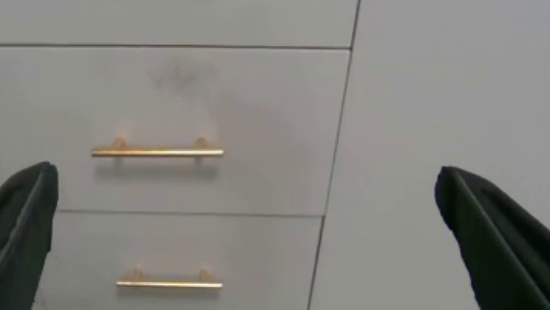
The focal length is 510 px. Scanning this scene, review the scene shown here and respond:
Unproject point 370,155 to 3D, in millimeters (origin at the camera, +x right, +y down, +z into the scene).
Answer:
(108, 2, 611)

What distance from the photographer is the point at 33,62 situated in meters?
0.53

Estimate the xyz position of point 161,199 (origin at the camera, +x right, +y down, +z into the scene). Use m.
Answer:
(-0.147, 0.058, 0.634)

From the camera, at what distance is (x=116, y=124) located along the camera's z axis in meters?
0.57

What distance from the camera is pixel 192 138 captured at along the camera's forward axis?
23.08 inches

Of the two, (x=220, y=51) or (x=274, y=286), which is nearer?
(x=220, y=51)

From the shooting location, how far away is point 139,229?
659 mm

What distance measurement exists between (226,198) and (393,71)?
0.25 meters

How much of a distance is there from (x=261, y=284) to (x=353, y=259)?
13.5 centimetres

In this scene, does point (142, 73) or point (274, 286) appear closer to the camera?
point (142, 73)

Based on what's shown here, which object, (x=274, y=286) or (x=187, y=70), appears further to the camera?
(x=274, y=286)

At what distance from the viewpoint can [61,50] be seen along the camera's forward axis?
520 mm

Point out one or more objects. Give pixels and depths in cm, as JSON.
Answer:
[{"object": "drawers", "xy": [170, 99], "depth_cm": 55.7}]

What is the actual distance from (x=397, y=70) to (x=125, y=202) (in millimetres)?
361

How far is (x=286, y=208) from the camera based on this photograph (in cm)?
65.0

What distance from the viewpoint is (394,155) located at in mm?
613

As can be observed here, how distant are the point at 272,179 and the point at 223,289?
211mm

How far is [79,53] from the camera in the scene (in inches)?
20.59
